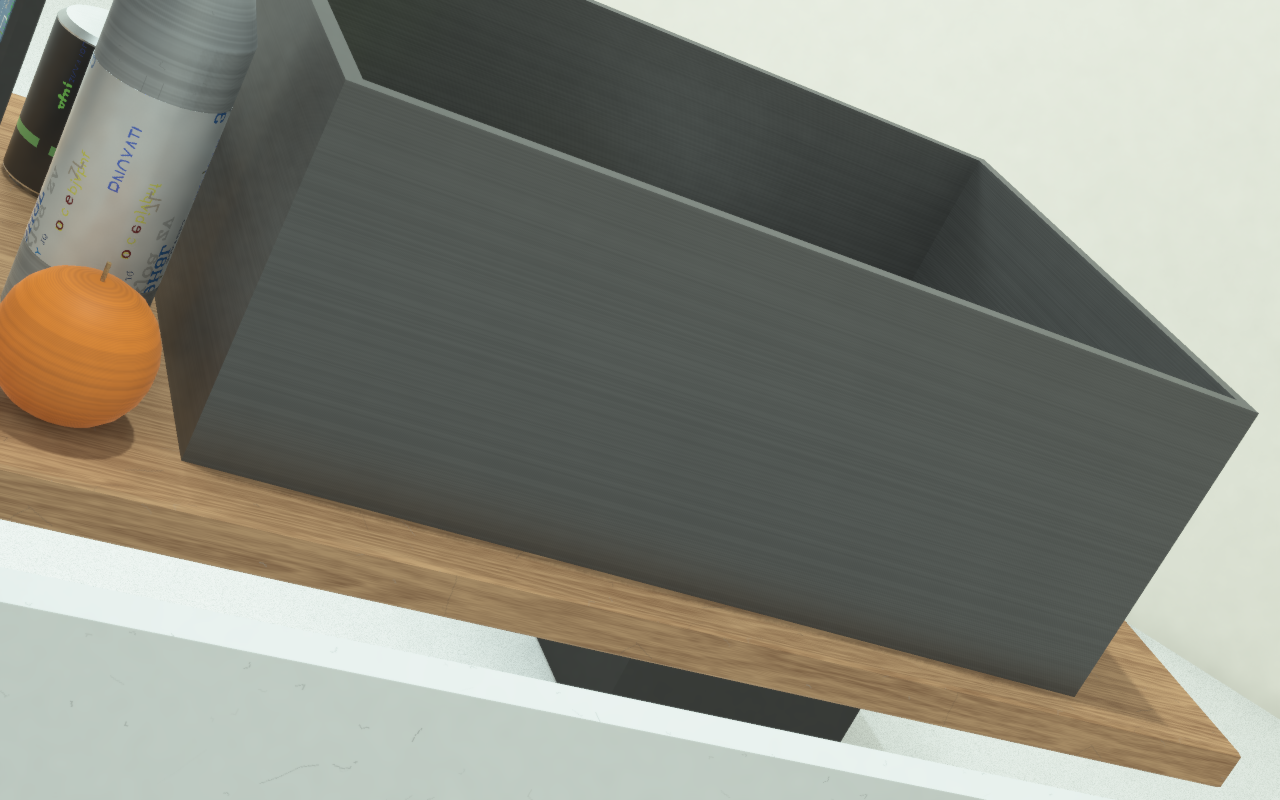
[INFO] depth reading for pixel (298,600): 9.1 ft
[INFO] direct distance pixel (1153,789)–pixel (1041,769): 0.9 ft
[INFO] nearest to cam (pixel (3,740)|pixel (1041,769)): pixel (3,740)
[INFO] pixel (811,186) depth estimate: 4.9 ft
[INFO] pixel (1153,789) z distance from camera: 11.6 ft
